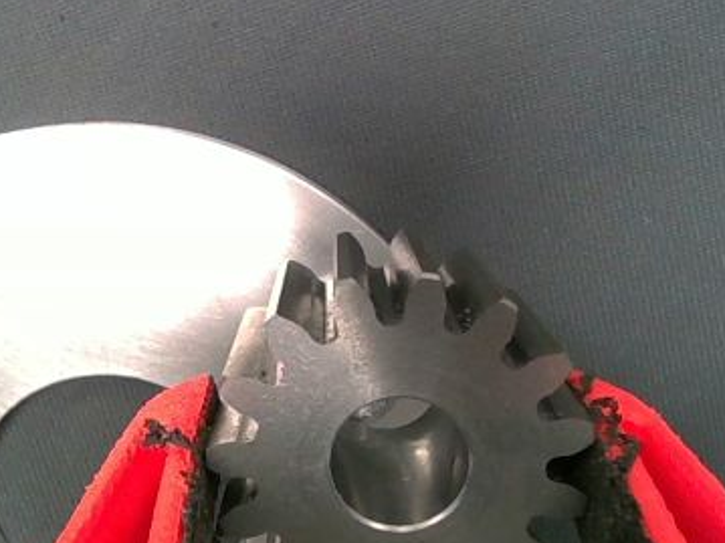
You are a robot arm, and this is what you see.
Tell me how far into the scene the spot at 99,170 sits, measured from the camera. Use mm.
Approx. 124 millimetres
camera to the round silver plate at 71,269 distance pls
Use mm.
Approx. 128 millimetres
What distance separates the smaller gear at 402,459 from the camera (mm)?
Approx. 92 millimetres
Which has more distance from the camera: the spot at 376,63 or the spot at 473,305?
The spot at 376,63
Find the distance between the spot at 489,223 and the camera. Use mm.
Approx. 141 millimetres
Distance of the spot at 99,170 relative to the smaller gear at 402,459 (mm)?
Approx. 69 millimetres
